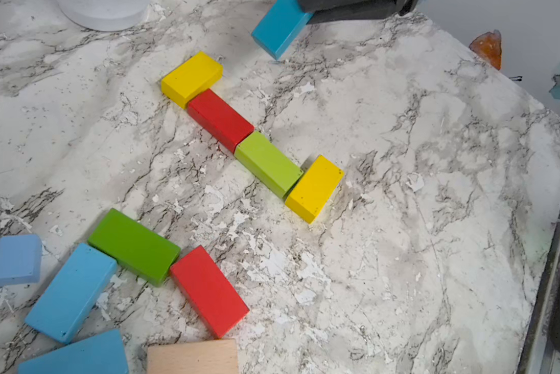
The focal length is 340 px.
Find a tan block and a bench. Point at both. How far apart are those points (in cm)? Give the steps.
Tan block: at (193, 368), depth ≈ 22.5 cm
Bench: at (395, 261), depth ≈ 32.0 cm
Difference in the image plane ≈ 17.9 cm
Depth difference = 32.0 - 22.5 = 9.5 cm
Straight-line distance = √(difference in the image plane² + depth difference²) = √(17.9² + 9.5²) = 20.3 cm
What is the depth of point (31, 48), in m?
0.32
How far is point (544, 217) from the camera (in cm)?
39.9
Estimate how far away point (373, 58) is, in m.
0.45
